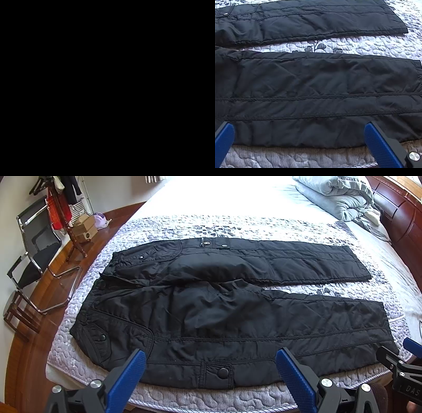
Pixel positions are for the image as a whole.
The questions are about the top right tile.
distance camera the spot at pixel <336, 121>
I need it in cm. About 27.2 centimeters.
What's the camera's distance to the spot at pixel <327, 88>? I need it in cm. About 30.2 centimeters.
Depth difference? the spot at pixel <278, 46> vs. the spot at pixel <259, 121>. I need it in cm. About 11.8 centimeters.
